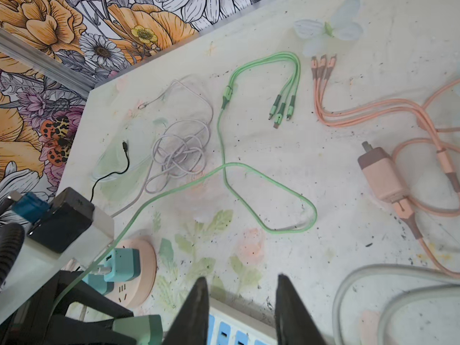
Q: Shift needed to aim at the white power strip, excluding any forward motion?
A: Move the gripper 0.2 inches left and 8.3 inches down.
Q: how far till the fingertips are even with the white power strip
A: Close to 3.7 inches.
